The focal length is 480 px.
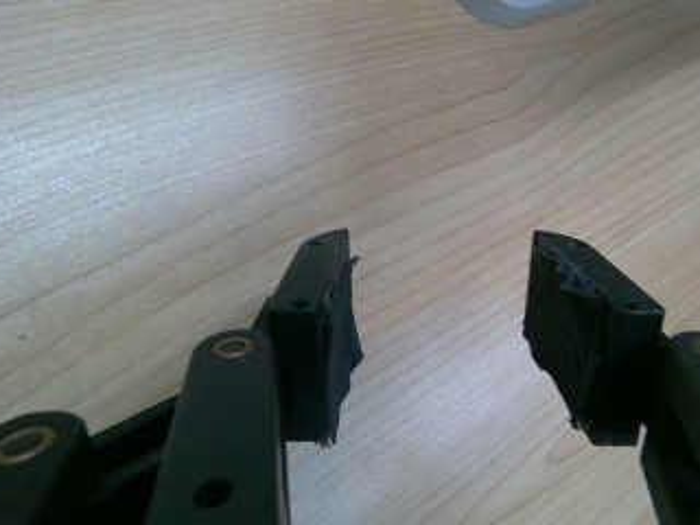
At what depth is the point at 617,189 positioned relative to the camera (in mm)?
178

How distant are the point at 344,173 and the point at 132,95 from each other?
57 mm

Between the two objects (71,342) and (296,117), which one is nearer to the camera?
(71,342)

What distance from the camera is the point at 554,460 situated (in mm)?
162

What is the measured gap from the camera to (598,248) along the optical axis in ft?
0.568

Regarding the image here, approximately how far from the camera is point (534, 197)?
163 millimetres

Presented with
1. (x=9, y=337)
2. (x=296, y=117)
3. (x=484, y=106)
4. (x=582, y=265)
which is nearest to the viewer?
(x=582, y=265)

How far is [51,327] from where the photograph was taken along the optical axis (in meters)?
0.113

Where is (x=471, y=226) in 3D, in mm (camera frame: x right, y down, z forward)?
(40, -12, 153)

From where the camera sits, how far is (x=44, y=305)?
0.112 metres

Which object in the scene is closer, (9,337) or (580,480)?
(9,337)

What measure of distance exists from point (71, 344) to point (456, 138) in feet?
0.397

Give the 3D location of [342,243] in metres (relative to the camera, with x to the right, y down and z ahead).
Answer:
(-0.001, -0.004, 0.100)

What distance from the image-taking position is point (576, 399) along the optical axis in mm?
77

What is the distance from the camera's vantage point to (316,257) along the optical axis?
93 mm

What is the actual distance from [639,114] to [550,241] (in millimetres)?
134

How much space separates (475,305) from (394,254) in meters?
0.033

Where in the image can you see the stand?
(510, 7)
